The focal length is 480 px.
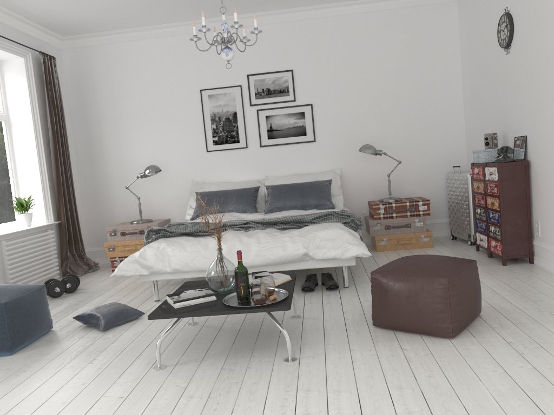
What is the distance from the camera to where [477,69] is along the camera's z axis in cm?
540

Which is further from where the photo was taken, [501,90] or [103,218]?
[103,218]

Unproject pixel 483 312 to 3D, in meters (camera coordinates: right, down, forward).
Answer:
(1.36, 0.70, 3.17)

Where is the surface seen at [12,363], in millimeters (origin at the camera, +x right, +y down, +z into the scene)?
(-1682, 994, 3046)

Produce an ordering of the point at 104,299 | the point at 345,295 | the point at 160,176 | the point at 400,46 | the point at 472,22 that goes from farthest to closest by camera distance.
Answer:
the point at 160,176 → the point at 400,46 → the point at 472,22 → the point at 104,299 → the point at 345,295

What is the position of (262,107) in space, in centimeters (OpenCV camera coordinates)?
(-19, -130, 620)

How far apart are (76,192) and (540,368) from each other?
19.0 feet

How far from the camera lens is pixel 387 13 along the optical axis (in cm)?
597

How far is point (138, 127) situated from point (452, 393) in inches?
209

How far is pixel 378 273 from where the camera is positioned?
9.87ft

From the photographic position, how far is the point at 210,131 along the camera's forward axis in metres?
6.28

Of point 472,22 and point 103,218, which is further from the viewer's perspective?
point 103,218

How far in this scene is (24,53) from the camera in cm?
552

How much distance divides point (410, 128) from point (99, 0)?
390 cm

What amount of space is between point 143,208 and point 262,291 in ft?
13.6

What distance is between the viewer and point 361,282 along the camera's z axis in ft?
13.9

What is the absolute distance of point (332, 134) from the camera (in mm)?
6161

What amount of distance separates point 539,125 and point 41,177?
5261mm

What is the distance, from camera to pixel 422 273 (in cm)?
285

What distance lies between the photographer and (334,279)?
4.11 metres

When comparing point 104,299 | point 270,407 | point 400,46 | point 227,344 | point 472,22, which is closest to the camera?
point 270,407

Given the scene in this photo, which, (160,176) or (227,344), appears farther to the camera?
(160,176)

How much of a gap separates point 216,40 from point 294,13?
2.64 meters
